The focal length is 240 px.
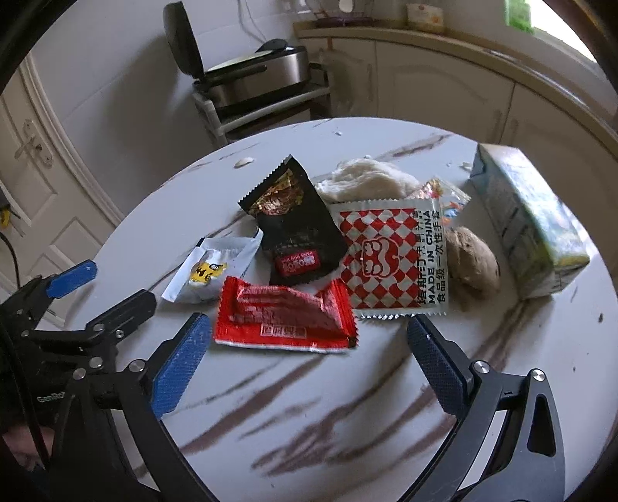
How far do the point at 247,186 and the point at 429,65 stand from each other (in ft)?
2.023

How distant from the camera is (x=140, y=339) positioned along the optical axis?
0.448ft

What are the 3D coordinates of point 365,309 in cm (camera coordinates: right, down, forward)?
(3.4, 3.3, 12.9)

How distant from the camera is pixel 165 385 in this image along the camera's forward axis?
0.062 m

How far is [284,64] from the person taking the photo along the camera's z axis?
581mm

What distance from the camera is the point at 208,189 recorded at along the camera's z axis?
0.718ft

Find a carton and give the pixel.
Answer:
(529,224)

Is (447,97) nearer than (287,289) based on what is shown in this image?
No

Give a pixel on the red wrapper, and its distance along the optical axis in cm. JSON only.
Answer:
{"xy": [284, 319], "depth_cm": 12.9}

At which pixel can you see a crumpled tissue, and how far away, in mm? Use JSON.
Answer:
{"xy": [363, 180], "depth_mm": 145}

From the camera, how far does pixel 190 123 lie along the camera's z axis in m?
0.837

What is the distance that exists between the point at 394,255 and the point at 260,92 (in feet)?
2.374

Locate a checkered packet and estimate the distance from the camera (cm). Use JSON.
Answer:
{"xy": [390, 263], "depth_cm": 13.0}

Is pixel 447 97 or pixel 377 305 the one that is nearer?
pixel 377 305

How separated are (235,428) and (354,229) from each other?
135mm

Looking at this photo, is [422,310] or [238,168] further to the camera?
[238,168]

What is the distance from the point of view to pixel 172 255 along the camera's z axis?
0.578 feet

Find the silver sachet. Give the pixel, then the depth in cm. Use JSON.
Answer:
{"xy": [211, 270], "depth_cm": 15.6}

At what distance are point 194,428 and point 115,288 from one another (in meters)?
0.148

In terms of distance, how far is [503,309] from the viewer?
0.360 feet

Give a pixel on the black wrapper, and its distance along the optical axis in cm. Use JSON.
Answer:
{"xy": [296, 232], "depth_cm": 15.1}

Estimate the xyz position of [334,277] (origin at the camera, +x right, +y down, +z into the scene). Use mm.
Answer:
(17, 16, 139)

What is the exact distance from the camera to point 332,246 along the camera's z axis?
0.465ft
